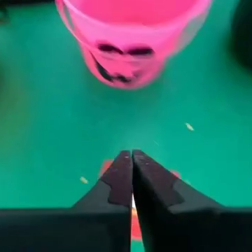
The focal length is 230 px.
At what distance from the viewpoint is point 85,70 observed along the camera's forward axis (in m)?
0.309

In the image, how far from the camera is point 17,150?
25.7 centimetres

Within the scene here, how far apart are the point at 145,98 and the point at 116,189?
23.9 centimetres

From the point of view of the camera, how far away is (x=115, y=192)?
66 millimetres

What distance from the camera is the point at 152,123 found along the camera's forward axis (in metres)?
0.286

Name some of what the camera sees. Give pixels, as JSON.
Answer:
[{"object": "red sweet", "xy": [135, 227]}]

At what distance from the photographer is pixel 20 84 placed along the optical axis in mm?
292

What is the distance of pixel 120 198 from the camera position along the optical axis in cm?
6.3

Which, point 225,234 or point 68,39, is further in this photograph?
point 68,39

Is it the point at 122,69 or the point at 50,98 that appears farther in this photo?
the point at 50,98

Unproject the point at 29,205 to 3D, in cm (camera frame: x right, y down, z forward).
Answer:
(-10.3, 8.6, 23.5)

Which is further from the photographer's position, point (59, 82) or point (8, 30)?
point (8, 30)

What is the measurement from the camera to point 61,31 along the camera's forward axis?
1.092ft

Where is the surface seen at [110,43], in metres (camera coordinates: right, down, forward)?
(-0.015, -0.079, 0.214)

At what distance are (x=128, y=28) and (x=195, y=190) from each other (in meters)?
0.164

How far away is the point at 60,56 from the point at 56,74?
0.103ft

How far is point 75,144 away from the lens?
0.874 ft

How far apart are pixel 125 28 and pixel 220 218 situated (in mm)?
187
